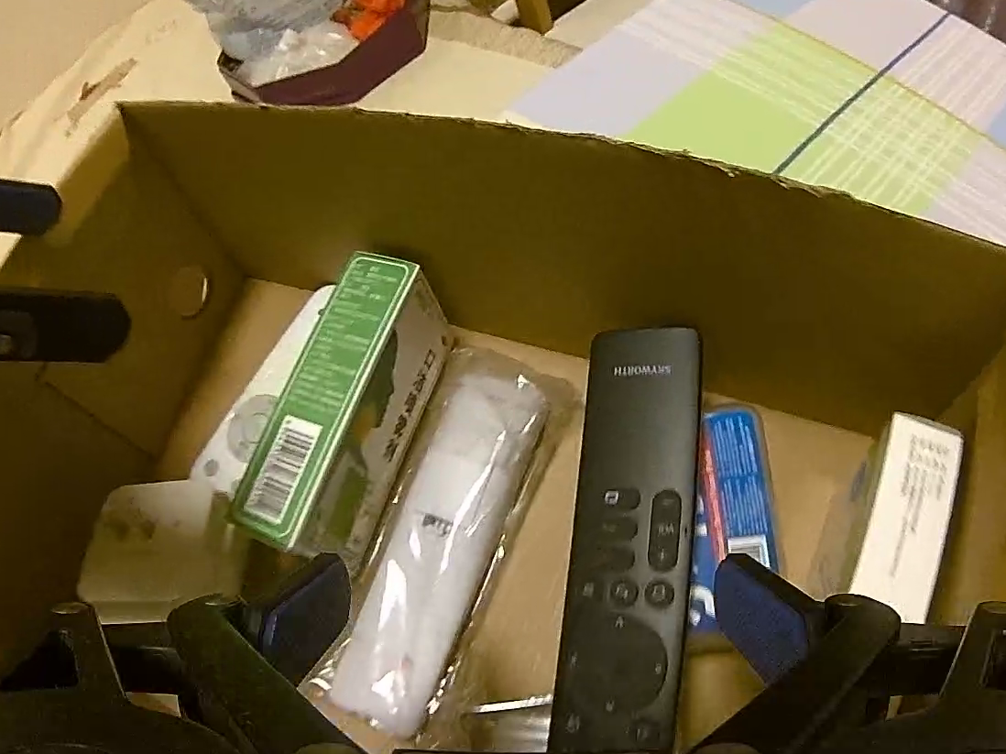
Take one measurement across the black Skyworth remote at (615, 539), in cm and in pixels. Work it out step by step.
True size ~ 3.8 cm
Edge pixels: (572, 535), (691, 547)
Size in pixels = sqrt((691 - 572)**2 + (547 - 535)**2) = 120 px
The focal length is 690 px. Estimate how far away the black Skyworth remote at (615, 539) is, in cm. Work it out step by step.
Distance from the camera = focal length * true size / size in pixels = 690 * 3.8 / 120 = 21.9 cm
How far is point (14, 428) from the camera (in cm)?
21.6
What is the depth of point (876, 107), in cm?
32.7
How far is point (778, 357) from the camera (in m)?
0.229
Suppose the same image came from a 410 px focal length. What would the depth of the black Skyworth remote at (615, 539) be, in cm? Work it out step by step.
Distance from the camera = focal length * true size / size in pixels = 410 * 3.8 / 120 = 13.0 cm
